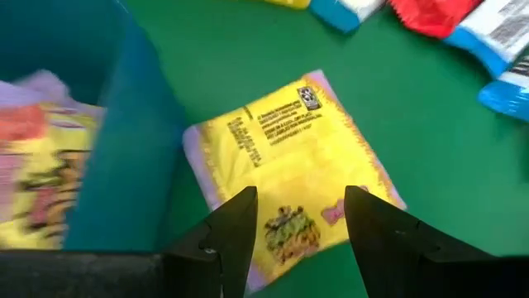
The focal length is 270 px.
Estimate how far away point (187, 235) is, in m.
0.066
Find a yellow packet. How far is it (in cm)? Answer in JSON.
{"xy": [285, 145], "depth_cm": 12.4}
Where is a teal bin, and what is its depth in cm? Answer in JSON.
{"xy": [78, 38], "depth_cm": 10.0}
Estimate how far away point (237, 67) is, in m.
0.147
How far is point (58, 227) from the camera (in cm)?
10.3
